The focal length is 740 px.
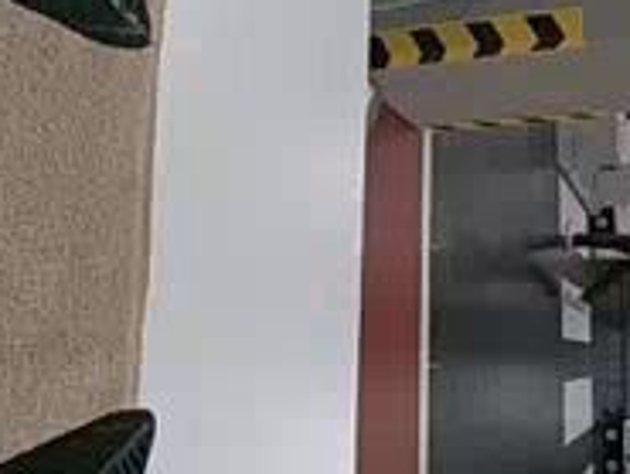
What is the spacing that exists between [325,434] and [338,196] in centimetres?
17.6

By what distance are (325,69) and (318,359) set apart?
21.2cm

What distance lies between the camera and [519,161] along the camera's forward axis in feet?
16.94

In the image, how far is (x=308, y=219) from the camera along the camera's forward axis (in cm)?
52.9

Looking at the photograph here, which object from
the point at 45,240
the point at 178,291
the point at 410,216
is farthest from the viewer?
the point at 410,216

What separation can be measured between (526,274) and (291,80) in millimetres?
4948

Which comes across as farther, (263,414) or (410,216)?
(410,216)

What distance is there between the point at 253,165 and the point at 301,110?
0.240 feet

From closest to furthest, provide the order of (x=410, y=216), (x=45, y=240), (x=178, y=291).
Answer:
(x=45, y=240) < (x=178, y=291) < (x=410, y=216)

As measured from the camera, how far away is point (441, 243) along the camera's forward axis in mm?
3584

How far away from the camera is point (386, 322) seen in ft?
9.67

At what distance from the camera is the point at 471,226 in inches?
158.56

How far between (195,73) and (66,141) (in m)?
0.12

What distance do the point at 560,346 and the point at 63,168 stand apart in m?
6.44

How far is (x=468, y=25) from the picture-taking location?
89.36 inches

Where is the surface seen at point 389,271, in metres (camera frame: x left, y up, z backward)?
(-0.311, -0.137, -2.979)

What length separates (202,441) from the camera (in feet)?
1.38

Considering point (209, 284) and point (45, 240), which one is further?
point (209, 284)

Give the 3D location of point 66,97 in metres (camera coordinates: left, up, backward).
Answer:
(0.101, 0.059, -0.329)

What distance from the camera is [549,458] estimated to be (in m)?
5.63

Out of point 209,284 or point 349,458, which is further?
point 349,458

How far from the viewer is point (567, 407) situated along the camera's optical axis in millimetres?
6330

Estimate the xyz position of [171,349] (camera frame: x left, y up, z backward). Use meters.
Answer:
(0.071, -0.058, -0.399)
